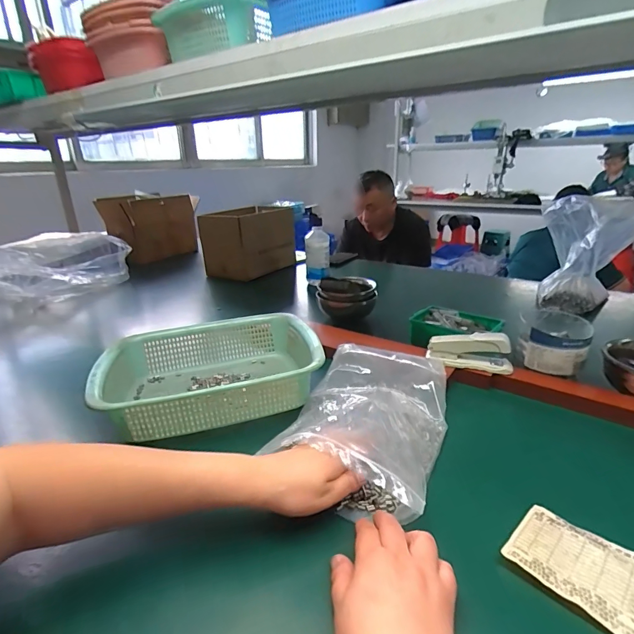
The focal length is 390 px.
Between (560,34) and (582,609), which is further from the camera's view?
(560,34)

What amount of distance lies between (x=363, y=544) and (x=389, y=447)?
0.112m

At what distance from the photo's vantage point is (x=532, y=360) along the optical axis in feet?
1.962

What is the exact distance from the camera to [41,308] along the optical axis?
1041mm

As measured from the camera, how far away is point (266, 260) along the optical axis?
4.128 ft

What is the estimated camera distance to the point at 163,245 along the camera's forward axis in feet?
5.161

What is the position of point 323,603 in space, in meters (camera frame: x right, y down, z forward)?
(0.005, 0.218, 0.296)

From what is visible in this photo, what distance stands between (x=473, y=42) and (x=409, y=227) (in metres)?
1.506

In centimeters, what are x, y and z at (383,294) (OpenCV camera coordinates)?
(24.6, -8.3, 143.0)

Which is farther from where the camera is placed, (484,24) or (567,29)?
(484,24)

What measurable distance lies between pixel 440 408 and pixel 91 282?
1088 mm

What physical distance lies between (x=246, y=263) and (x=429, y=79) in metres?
0.859

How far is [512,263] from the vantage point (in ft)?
7.386

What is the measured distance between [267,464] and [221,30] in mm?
711

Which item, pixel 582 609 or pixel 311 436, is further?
pixel 311 436

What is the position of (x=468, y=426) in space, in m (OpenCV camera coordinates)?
(0.235, 0.169, 0.602)

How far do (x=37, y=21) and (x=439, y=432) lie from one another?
2369 millimetres

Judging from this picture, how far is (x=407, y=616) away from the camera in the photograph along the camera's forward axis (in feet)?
0.822

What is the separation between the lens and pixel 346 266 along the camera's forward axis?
1.403 m

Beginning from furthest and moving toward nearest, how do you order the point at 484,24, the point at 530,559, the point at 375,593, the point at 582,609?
the point at 484,24 > the point at 530,559 > the point at 582,609 > the point at 375,593

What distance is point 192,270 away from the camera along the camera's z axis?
4.619 ft

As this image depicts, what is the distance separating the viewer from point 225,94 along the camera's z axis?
1.898ft

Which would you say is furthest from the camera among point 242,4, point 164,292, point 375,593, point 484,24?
point 164,292
